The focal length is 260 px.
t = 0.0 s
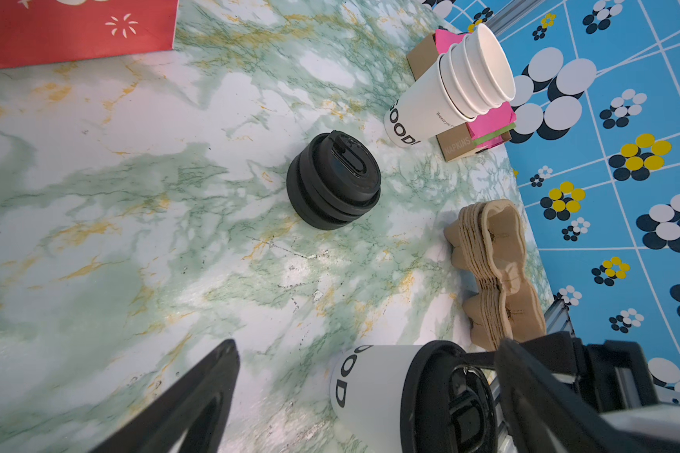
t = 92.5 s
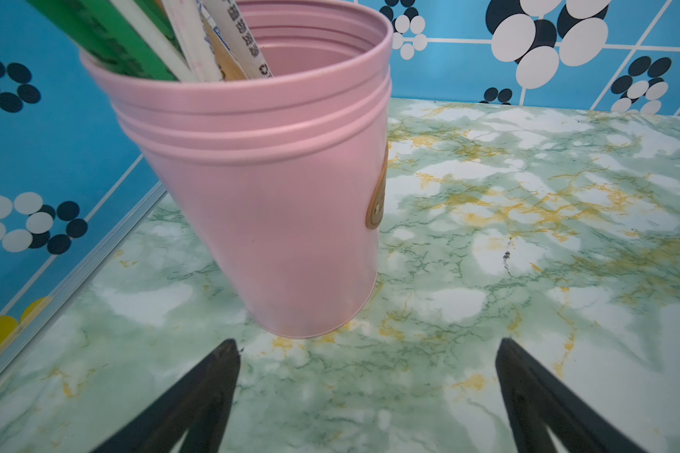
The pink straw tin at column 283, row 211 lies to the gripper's left.
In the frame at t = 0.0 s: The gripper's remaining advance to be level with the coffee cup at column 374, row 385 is 2 inches.
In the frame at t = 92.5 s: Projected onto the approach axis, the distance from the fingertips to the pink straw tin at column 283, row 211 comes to 1 inch.
